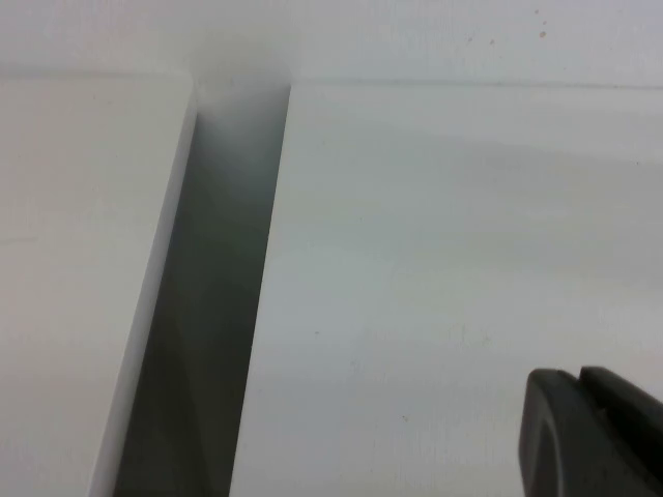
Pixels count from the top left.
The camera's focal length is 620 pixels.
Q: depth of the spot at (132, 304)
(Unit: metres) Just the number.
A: 0.329
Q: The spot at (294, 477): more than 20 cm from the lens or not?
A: Yes.
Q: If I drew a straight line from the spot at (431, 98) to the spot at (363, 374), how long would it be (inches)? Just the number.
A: 11.0
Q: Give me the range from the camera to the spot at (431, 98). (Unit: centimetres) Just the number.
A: 50.1
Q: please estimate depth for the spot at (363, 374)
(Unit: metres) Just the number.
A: 0.297
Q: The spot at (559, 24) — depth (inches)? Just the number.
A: 18.2
